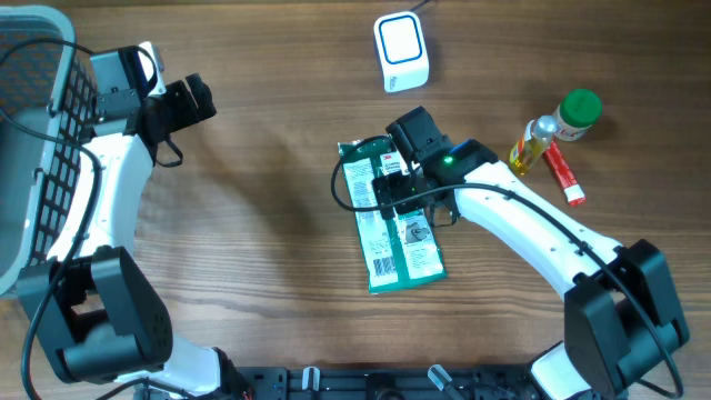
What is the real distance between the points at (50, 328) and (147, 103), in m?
0.343
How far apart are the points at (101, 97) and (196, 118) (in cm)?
15.5
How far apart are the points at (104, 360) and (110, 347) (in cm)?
1.4
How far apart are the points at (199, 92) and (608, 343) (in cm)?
62.9
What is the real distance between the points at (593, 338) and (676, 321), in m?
0.088
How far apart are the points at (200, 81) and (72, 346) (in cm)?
44.6
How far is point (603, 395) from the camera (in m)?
0.467
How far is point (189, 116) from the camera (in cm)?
75.7
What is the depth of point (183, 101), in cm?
75.0
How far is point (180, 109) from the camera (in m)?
0.753
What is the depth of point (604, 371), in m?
0.438
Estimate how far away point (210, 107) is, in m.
0.773
